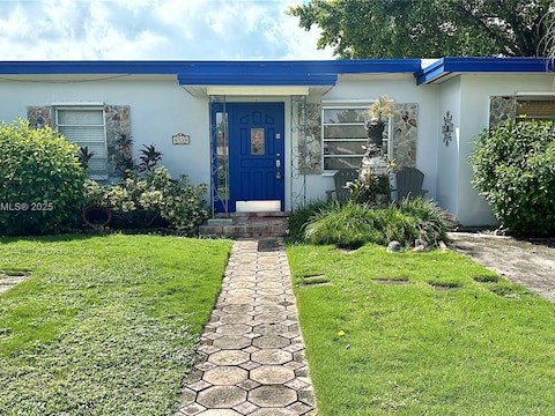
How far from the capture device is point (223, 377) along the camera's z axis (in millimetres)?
3405

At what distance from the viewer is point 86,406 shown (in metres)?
2.93

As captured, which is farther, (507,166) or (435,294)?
(507,166)

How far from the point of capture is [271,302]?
5.07 meters

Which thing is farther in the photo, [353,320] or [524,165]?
[524,165]

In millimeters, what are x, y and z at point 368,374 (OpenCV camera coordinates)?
(581, 1068, 3282)

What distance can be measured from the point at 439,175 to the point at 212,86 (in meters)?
4.67

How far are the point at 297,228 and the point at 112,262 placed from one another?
3.07 m

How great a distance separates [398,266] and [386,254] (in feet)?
1.88

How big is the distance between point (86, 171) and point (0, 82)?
240cm

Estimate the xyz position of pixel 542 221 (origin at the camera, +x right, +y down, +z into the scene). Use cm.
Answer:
(401, 20, 777)

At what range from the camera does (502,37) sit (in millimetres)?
16579

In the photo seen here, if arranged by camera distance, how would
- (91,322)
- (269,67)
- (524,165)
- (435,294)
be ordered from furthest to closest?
1. (269,67)
2. (524,165)
3. (435,294)
4. (91,322)

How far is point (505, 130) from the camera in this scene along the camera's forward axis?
26.9ft

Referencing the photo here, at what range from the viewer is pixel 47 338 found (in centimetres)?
389

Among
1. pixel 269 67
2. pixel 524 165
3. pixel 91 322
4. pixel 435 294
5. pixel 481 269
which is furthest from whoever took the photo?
pixel 269 67

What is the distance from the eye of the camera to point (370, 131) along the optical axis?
8.36 meters

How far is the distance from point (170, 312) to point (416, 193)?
6.27m

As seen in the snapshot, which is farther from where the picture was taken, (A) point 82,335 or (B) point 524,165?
(B) point 524,165

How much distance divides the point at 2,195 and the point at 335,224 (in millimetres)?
5078

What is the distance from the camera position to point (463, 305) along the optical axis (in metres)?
4.66

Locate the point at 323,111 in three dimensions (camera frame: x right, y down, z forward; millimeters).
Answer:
(883, -1867, 9918)

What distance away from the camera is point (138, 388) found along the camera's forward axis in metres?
3.14
